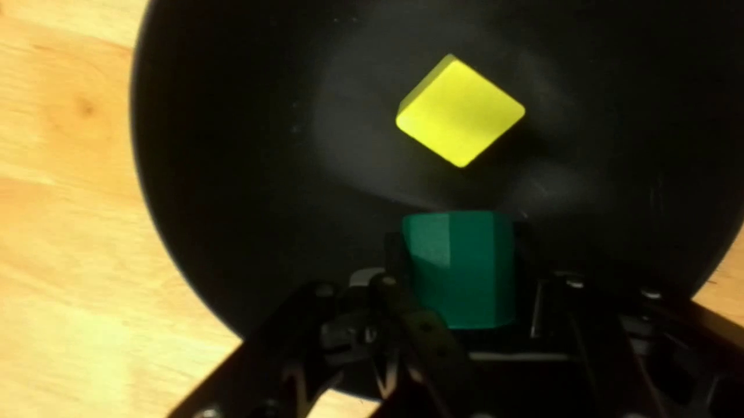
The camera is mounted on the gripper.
estimated depth of the green block = 132 mm
width of the green block = 32 mm
